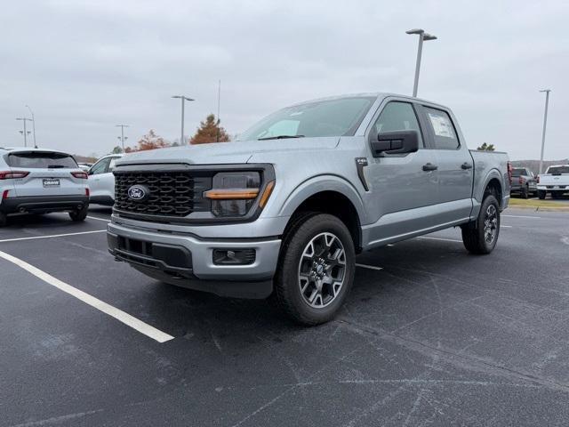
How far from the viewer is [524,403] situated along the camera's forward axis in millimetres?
2275

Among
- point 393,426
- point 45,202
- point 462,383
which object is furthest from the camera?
point 45,202

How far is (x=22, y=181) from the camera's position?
8023 millimetres

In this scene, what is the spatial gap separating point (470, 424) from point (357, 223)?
186 cm

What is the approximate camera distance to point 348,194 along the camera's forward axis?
11.4ft

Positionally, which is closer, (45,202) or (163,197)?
(163,197)

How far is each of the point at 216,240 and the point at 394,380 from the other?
1.39m

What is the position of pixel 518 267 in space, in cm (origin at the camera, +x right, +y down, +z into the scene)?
(289, 66, 529)

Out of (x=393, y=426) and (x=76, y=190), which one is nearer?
(x=393, y=426)

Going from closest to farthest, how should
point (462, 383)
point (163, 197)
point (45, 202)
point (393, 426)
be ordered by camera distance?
1. point (393, 426)
2. point (462, 383)
3. point (163, 197)
4. point (45, 202)

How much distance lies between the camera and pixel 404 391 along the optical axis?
94.6 inches

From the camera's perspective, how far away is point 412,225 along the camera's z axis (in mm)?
4324

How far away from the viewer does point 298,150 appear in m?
3.23

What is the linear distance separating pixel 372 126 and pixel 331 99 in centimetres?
84

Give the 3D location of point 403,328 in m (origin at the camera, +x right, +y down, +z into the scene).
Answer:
(0.91, 0.88, 3.30)

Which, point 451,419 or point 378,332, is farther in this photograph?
point 378,332

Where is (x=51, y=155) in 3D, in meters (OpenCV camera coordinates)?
(-4.70, -1.17, 8.65)

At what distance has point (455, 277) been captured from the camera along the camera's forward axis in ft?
15.6

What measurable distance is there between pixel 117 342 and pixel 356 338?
67.5 inches

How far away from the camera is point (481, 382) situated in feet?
8.20

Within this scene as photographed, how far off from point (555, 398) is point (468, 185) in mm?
3469

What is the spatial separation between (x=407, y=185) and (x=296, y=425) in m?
2.73

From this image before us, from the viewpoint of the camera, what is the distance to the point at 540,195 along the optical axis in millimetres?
21297
